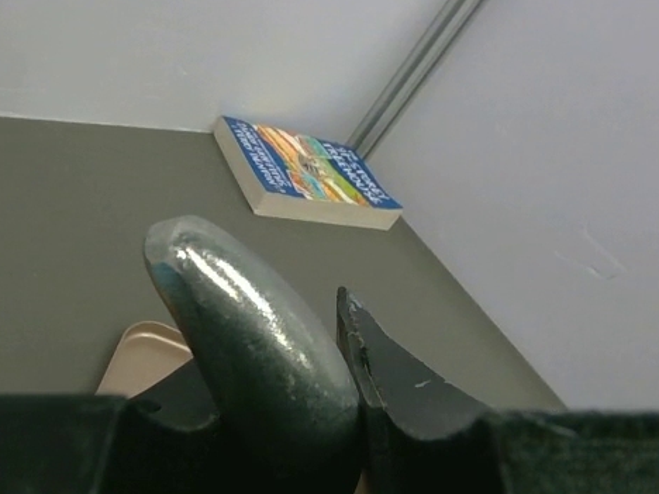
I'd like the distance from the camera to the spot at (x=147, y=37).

The spot at (x=147, y=37) lies at roughly 46.2 cm from the camera.

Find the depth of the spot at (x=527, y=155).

Seen from the camera, the spot at (x=527, y=155) lies at a depth of 64.7 cm.

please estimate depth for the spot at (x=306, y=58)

The distance between the camera and the spot at (x=306, y=58) comes out to 60.3 cm.

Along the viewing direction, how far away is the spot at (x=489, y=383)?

The camera is separated from the spot at (x=489, y=383) by 55.4 cm.

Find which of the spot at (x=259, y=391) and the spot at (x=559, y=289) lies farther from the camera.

For the spot at (x=259, y=391) versus the spot at (x=559, y=289), the deeper object is the spot at (x=559, y=289).

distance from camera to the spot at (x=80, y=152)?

The spot at (x=80, y=152) appears at a camera distance of 45.6 cm.

